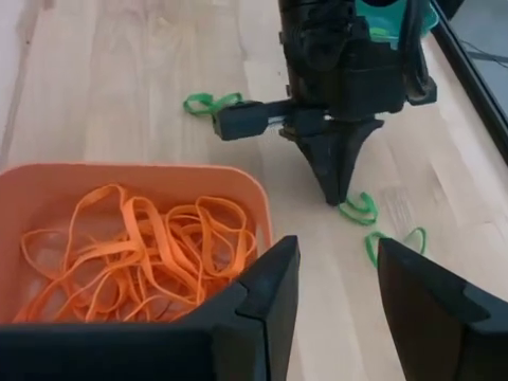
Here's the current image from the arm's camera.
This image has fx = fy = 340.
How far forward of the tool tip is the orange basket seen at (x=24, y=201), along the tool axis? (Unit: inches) Around 3.5 inches forward.
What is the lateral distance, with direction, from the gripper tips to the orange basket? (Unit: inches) My estimate is 6.9 inches left.
